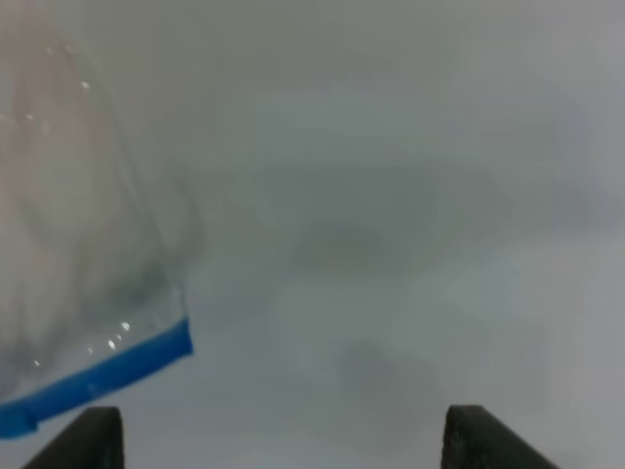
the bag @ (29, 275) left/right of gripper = left
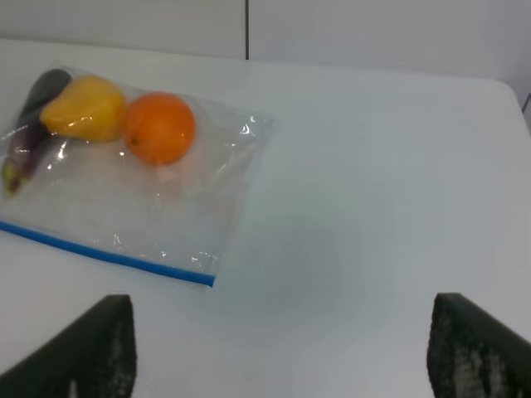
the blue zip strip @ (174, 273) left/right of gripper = left
